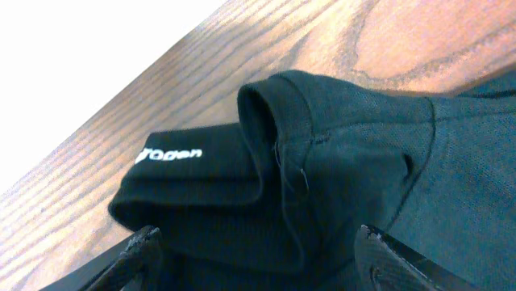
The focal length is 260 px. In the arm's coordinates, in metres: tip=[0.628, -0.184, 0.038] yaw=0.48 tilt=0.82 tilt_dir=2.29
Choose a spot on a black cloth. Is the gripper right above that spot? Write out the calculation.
Black cloth: pixel (351, 157)
Where the gripper would land: (273, 238)
Gap right in the picture ≈ 0.038 m
Gap up in the picture ≈ 0.036 m
Picture right, in the arm's axes = (cos(yaw), sin(yaw)) = (cos(0.48), sin(0.48)) = (0.887, 0.462)
Picture up, in the arm's axes = (-sin(yaw), cos(yaw)) = (-0.462, 0.887)
Move = gap right × picture right + gap up × picture up = 0.038 × (0.887, 0.462) + 0.036 × (-0.462, 0.887) = (0.017, 0.049) m
Target = tip + move = (0.628, -0.184) + (0.017, 0.049) = (0.645, -0.135) m
Length of the move = √(0.017² + 0.049²) = 0.052 m
Lined up (within 0.02 m)? 0.052 ≥ 0.02, so no
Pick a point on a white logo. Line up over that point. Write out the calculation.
White logo: pixel (156, 154)
Where the gripper would land: (273, 238)
Gap right in the picture ≈ -0.060 m
Gap up in the picture ≈ 0.041 m
Picture right, in the arm's axes = (cos(yaw), sin(yaw)) = (cos(0.48), sin(0.48)) = (0.887, 0.462)
Picture up, in the arm's axes = (-sin(yaw), cos(yaw)) = (-0.462, 0.887)
Move = gap right × picture right + gap up × picture up = -0.060 × (0.887, 0.462) + 0.041 × (-0.462, 0.887) = (-0.072, 0.009) m
Target = tip + move = (0.628, -0.184) + (-0.072, 0.009) = (0.556, -0.175) m
Length of the move = √((-0.072)² + 0.009²) = 0.073 m
Lined up before the move (within 0.02 m)? 0.073 ≥ 0.02, so no
